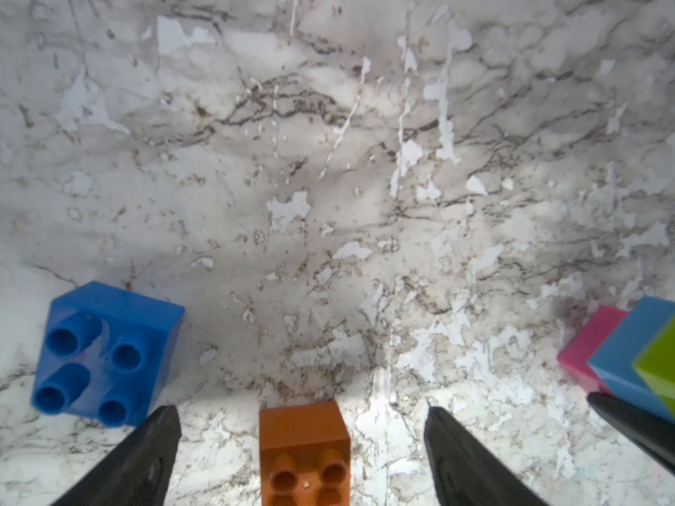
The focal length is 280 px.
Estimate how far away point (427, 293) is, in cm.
11.7
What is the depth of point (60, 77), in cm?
8.7
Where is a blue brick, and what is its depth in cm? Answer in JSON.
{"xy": [112, 331], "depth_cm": 8.5}
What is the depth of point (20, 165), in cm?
9.0
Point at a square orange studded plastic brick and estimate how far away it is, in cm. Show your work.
Location: (303, 433)
Edges: (259, 455), (349, 453)
Span in pixels = √((349 − 259)² + (455 − 453)²) = 90 px
Physical span ≈ 3.0 cm
Distance = focal length × physical span ÷ span in pixels = 280 × 3.0 ÷ 90 = 9.3 cm
